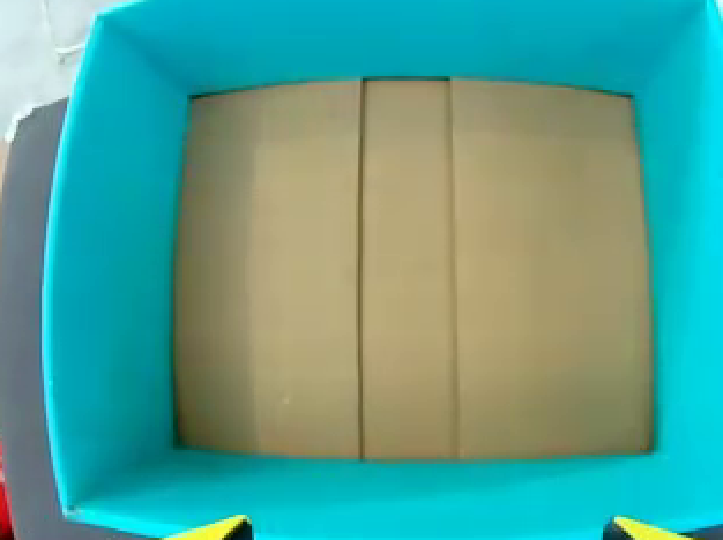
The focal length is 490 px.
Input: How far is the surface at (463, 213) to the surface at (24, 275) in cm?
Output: 40
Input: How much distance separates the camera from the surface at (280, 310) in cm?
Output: 34
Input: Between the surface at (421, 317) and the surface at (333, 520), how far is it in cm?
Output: 16
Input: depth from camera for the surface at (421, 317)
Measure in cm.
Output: 33
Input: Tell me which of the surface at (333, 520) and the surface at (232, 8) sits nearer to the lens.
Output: surface at (333, 520)
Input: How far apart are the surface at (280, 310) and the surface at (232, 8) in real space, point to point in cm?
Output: 21
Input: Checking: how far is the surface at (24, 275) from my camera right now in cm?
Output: 39
